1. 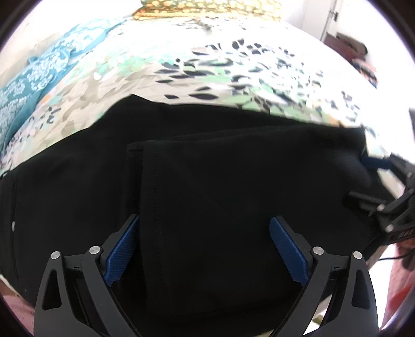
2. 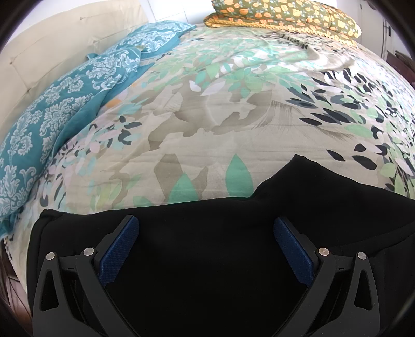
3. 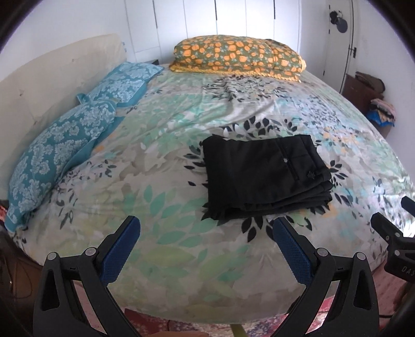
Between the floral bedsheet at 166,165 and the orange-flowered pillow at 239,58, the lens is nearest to the floral bedsheet.
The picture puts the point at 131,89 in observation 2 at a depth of 12 in.
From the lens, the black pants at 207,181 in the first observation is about 4 in away.
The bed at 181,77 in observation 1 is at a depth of 9 in.
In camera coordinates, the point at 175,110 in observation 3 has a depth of 25 in.
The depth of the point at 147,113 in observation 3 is 26 in.
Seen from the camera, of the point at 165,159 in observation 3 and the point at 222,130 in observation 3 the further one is the point at 222,130 in observation 3.
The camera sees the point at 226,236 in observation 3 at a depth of 11 in.
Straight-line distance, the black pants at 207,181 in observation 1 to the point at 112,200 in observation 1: 3 in.
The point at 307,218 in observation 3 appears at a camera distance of 11 in.
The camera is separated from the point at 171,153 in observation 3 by 18 in.
